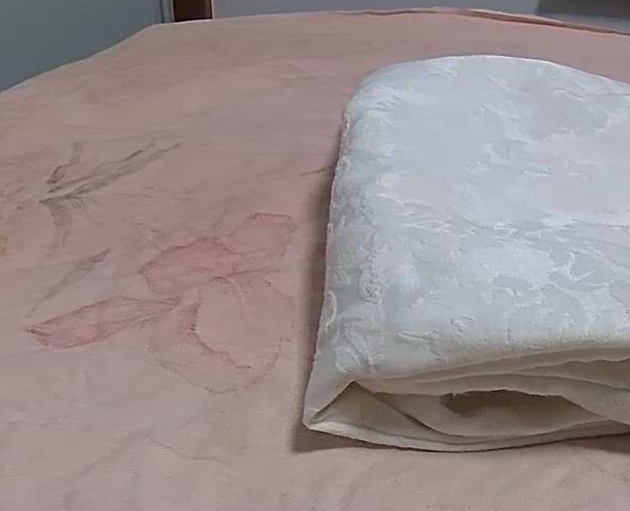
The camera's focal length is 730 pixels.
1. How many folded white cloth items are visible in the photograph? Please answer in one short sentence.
There is one folded white cloth item.
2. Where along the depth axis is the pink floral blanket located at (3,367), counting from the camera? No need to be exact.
20 cm.
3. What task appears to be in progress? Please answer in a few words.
Folding or handling household linen
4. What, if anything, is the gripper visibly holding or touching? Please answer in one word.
Nothing
